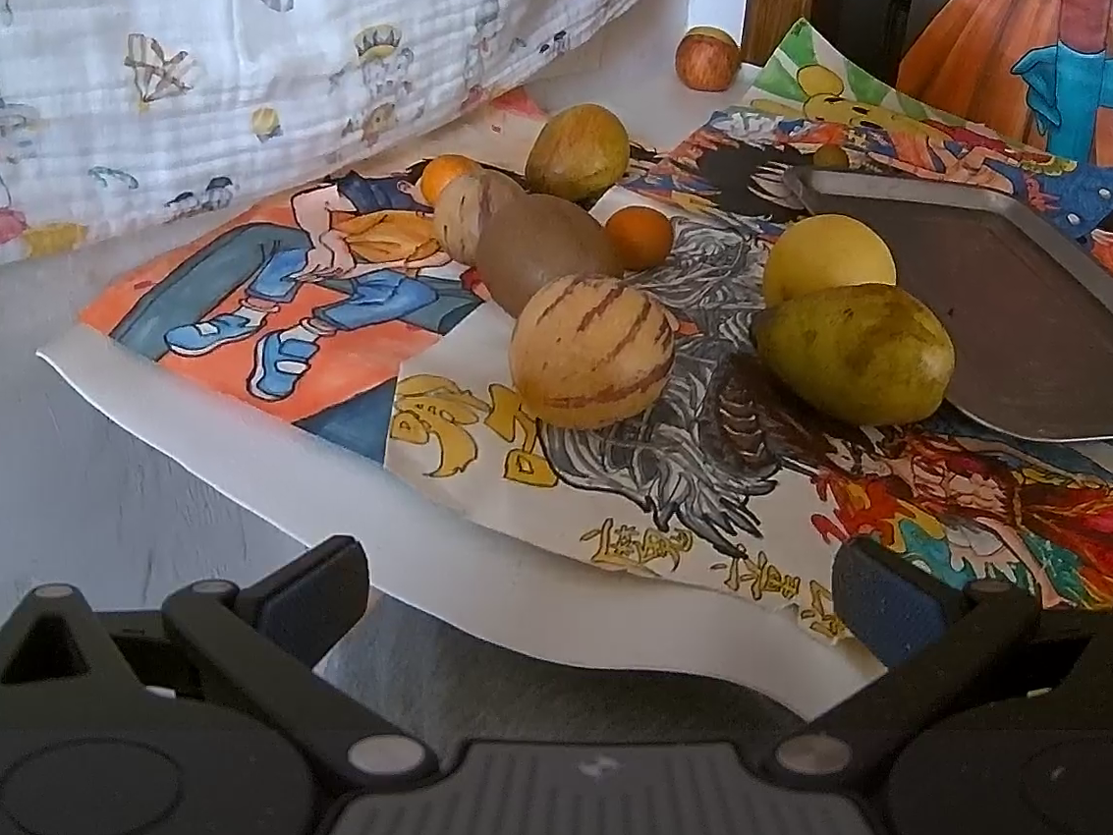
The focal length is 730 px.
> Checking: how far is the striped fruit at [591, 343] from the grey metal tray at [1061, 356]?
25.9 cm
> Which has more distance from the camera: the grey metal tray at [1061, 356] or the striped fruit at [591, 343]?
the grey metal tray
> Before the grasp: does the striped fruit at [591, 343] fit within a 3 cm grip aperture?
no
